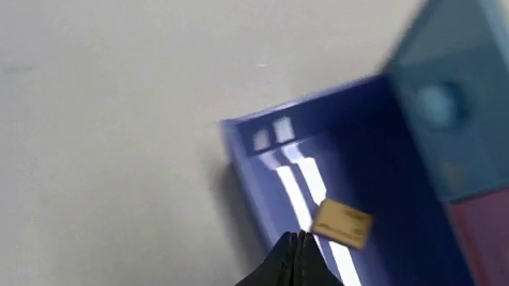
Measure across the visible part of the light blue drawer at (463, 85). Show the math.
True size ≈ 7.1 cm
Opposite edges: (429, 0), (504, 186)
Size in the image = sqrt((504 - 429)^2 + (186 - 0)^2) = 201 px
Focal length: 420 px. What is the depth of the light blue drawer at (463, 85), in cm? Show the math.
Distance from the camera = focal length * true size / size in the image = 420 * 7.1 / 201 = 14.8 cm
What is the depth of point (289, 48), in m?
0.28
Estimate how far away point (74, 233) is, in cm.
24.3
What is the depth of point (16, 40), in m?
0.26
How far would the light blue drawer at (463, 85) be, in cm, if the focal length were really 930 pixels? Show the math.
Distance from the camera = focal length * true size / size in the image = 930 * 7.1 / 201 = 32.9 cm
